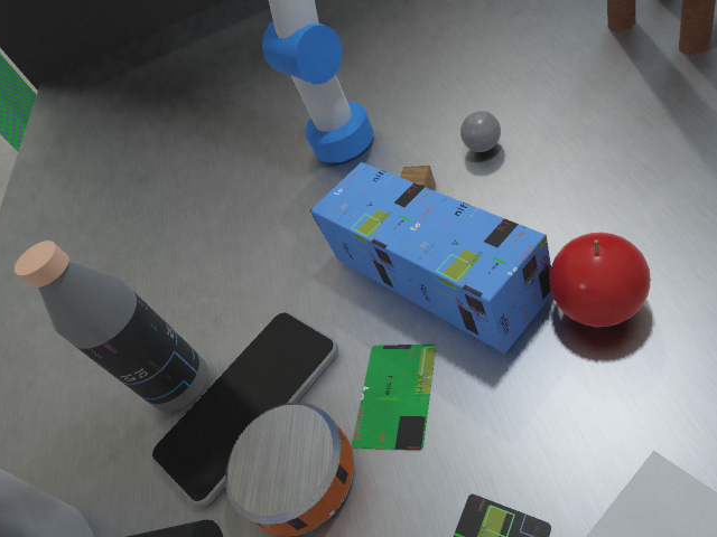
(1) So how far away from us is the box at column 438, row 253 in this picture?
Solution: 423 mm
(2) Determine whether the phone at column 239, row 401 or the ball at column 480, row 131 is closer to the camera.
Solution: the phone
(3) What's the camera depth reading for the bottle at column 114, row 328?
Solution: 429 mm
(4) distance from camera to the surface at column 40, row 104?
Solution: 1051 mm
(5) whats closer to the camera the surface at column 193, row 321 or the surface at column 681, row 486
Solution: the surface at column 681, row 486
(6) Please compute the straight-line distance between the ball at column 480, row 131 and the box at column 438, row 253.
Solution: 186 mm
(7) In this photo, does the surface at column 458, row 101 lie less than 1500 mm from the point the shot was taken from?
Solution: yes
(8) Depth to the surface at column 308, row 418, please.
Solution: 410 mm
